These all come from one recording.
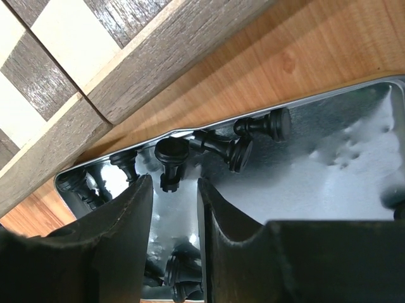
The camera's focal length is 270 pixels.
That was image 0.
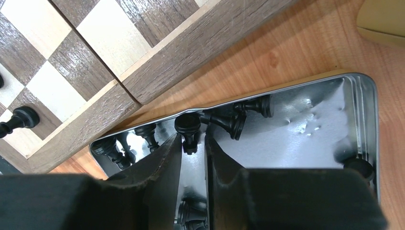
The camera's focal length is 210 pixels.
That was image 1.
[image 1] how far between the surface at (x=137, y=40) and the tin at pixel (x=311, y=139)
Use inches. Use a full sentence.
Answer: In the real scene, the surface at (x=137, y=40) and the tin at pixel (x=311, y=139) are separated by 4.8 inches, point to point.
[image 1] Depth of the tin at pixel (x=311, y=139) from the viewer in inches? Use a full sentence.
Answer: From the lens, the tin at pixel (x=311, y=139) is about 5.3 inches away.
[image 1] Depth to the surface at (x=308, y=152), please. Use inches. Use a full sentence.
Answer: Seen from the camera, the surface at (x=308, y=152) lies at a depth of 5.5 inches.
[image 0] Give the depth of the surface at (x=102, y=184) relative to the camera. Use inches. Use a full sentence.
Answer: The z-distance from the camera to the surface at (x=102, y=184) is 6.7 inches.
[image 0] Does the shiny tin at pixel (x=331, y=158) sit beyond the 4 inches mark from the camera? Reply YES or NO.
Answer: YES
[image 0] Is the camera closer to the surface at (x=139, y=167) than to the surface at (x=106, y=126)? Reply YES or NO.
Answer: NO
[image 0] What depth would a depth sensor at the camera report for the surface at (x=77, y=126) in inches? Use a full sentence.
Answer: In camera coordinates, the surface at (x=77, y=126) has a depth of 4.8 inches.
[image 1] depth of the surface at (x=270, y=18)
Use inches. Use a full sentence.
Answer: In camera coordinates, the surface at (x=270, y=18) has a depth of 3.4 inches.
